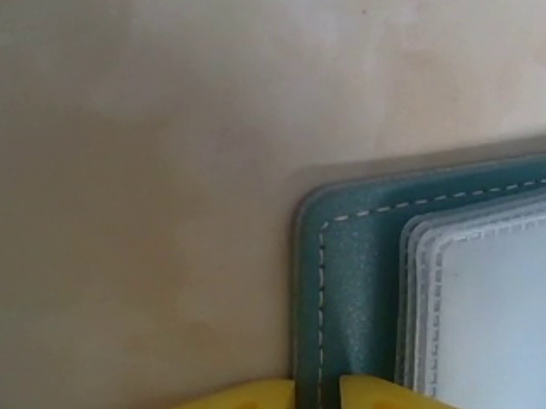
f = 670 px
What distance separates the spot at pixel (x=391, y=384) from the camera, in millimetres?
87 mm, roughly.

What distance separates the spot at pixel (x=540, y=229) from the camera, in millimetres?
89 mm, roughly.

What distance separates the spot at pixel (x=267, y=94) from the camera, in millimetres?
77 mm, roughly.

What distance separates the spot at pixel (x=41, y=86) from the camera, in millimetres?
67 mm, roughly.

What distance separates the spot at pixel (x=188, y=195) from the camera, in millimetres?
78 mm, roughly.

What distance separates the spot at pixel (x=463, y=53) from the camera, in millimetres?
86 mm, roughly.

